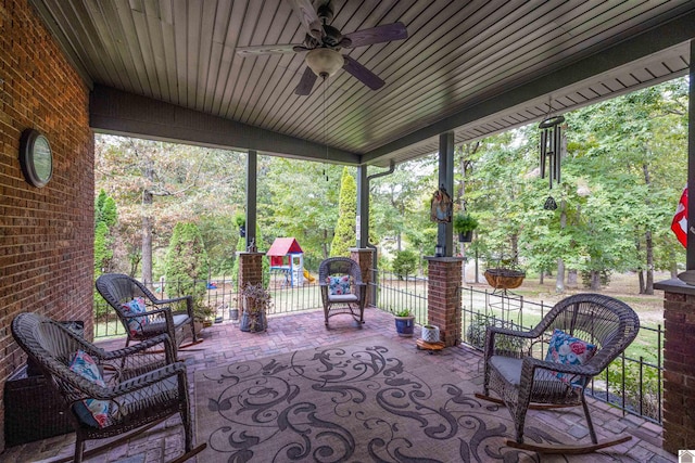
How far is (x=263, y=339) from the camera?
428 cm

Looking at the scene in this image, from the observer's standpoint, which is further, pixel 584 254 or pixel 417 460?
pixel 584 254

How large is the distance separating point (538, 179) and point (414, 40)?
6.29 metres

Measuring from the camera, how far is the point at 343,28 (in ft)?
7.89

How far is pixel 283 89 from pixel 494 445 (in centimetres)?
384

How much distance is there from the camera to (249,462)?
1986 millimetres

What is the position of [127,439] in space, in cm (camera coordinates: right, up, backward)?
(-157, -149, -221)

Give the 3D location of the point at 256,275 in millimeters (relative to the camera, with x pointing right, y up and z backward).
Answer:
(-1439, -706, -4898)

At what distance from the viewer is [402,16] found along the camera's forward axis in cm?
224

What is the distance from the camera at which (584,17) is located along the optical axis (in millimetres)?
2162

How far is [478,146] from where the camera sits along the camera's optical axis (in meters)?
10.2

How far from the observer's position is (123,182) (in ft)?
25.1

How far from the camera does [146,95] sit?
13.1 feet

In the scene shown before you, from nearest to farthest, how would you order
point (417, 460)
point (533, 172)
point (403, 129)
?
point (417, 460)
point (403, 129)
point (533, 172)

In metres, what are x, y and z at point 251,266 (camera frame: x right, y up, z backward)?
(-1.50, -0.54, -4.83)

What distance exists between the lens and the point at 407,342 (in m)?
4.16

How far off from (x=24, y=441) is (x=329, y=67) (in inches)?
132

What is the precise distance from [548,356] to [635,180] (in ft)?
21.9

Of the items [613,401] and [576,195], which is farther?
[576,195]

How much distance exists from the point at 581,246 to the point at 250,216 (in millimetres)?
7618

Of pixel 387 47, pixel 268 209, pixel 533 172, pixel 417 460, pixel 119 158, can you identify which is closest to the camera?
pixel 417 460

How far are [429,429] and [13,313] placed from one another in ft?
10.2
